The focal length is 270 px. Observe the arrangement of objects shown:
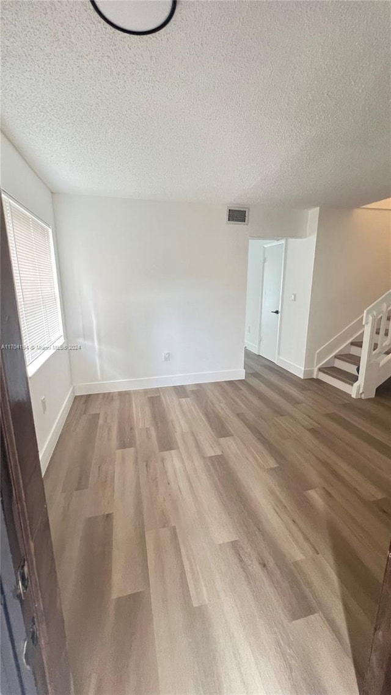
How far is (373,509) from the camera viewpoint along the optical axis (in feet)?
5.98

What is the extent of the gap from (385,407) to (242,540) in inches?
105

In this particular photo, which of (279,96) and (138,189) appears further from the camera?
(138,189)

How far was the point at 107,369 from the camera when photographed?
3625 millimetres

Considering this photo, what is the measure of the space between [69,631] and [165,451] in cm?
134

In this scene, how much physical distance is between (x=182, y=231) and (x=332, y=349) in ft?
9.44

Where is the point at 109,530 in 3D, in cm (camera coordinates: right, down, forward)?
(-53, 112, 166)

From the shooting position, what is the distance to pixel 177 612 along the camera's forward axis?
4.09ft

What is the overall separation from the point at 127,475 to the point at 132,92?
2444mm

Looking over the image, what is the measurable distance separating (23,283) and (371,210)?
4506 millimetres

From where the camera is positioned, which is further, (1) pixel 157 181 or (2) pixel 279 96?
(1) pixel 157 181

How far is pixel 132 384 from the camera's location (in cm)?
375

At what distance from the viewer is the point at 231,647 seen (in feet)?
3.71

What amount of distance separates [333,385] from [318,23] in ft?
12.3

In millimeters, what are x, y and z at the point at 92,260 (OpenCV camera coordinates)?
(-1252, -1059, 3297)

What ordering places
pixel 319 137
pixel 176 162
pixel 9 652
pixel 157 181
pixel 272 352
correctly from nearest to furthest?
pixel 9 652 < pixel 319 137 < pixel 176 162 < pixel 157 181 < pixel 272 352

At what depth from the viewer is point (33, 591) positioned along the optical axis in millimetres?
568

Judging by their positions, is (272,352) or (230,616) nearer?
(230,616)

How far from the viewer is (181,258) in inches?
140

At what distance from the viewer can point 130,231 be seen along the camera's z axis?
334cm

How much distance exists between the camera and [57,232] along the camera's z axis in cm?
315

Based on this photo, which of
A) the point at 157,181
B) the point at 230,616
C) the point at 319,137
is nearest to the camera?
the point at 230,616

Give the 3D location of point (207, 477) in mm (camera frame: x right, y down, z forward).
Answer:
(93, 1014, 2117)
